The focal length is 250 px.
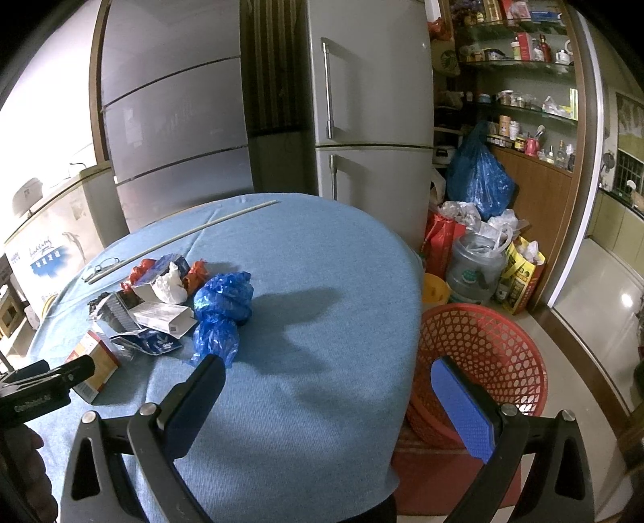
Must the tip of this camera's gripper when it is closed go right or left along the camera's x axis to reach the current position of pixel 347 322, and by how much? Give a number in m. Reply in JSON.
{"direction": "right", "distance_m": 0.025}

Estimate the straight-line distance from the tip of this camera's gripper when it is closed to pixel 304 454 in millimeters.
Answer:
111

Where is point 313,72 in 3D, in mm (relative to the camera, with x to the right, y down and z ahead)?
(-40, -735, 634)

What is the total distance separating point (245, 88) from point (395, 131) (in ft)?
1.92

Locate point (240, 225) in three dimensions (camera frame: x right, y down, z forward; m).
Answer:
(-0.198, -0.135, 0.551)

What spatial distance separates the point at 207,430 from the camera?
0.18 meters

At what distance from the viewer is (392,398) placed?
0.20 meters

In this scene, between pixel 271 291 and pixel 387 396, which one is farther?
pixel 271 291

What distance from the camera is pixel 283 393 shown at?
0.21m

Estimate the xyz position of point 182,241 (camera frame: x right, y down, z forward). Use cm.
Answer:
(-34.0, -9.7, 51.5)

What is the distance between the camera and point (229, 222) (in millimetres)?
576

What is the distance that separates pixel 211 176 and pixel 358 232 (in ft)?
2.03

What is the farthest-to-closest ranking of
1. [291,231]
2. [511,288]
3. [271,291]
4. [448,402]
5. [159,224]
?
[511,288], [159,224], [291,231], [271,291], [448,402]

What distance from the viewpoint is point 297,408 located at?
0.20m

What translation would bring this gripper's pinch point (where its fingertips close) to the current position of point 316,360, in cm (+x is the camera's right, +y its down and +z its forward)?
(-1.0, 4.3, 11.6)

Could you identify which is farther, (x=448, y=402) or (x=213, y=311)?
(x=213, y=311)

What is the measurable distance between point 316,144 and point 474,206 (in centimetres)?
85.1

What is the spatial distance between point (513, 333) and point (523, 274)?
879 mm

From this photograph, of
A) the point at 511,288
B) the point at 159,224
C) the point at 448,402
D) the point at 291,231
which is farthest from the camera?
the point at 511,288

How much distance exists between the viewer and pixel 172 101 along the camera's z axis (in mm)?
552

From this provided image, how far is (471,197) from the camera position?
43.99 inches

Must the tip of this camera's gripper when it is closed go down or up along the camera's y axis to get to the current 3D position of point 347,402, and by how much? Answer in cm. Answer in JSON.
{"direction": "down", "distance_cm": 7.2}

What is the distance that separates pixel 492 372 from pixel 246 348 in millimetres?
411

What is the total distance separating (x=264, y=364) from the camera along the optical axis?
24.4 cm

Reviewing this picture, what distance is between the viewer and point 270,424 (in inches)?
7.45

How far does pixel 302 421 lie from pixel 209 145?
0.86 m

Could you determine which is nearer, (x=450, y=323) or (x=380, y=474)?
(x=380, y=474)
